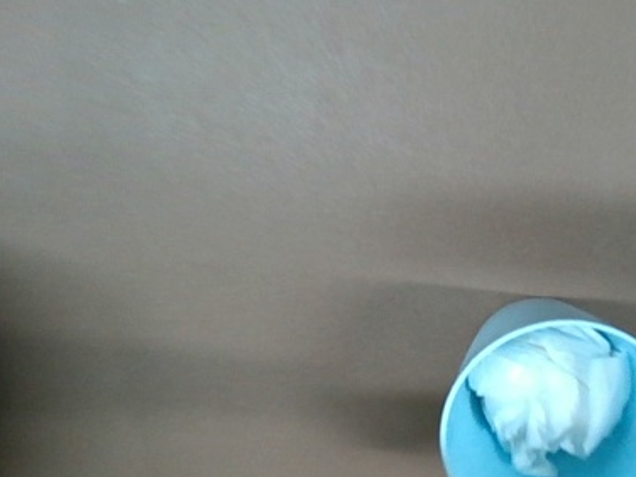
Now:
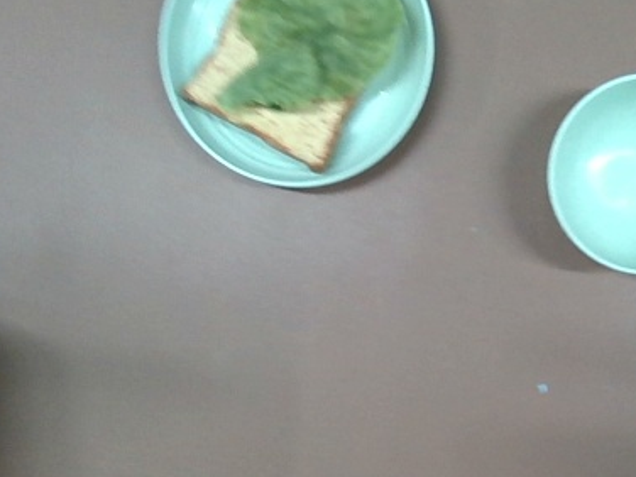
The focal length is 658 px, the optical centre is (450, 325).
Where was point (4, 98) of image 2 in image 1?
out of view
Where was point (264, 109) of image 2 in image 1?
out of view
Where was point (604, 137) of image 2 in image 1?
out of view
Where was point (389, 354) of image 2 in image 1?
out of view
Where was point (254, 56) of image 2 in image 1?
out of view
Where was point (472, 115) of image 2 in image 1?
out of view
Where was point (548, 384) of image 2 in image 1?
out of view
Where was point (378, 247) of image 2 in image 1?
out of view
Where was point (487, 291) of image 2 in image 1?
out of view
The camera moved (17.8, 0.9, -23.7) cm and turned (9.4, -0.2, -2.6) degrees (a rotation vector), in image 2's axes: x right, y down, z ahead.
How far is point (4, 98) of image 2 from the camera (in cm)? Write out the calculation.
Same point in image 1: out of view, so can't triangulate
Estimated depth ~ 50.3 cm
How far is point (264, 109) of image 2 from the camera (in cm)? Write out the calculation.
Same point in image 1: out of view, so can't triangulate
Estimated depth ~ 47.3 cm
